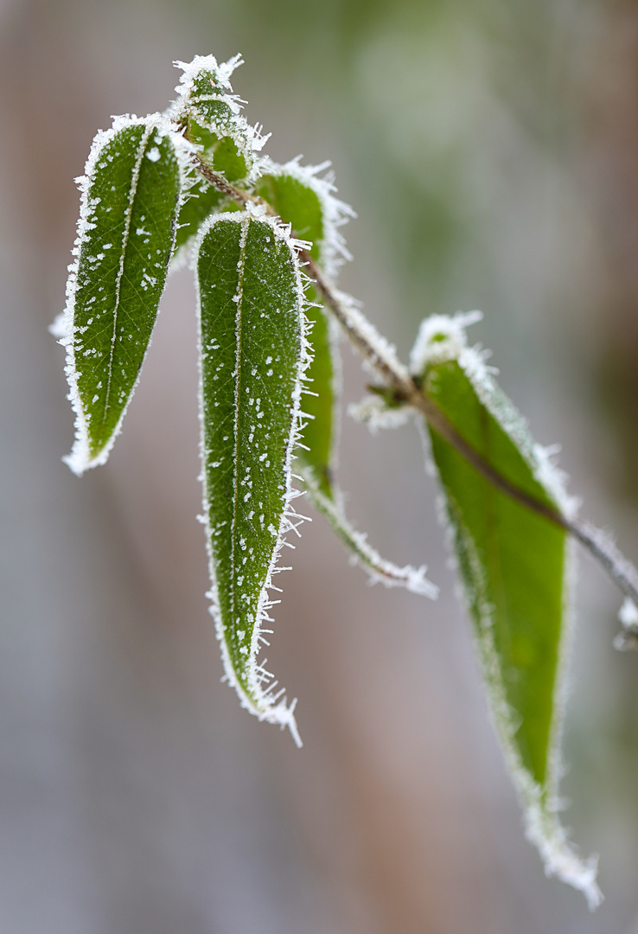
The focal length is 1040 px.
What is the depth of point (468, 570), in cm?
10.6
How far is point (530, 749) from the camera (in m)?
0.10
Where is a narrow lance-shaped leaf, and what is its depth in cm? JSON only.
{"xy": [510, 574], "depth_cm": 10.6}
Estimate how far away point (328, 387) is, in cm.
9.7
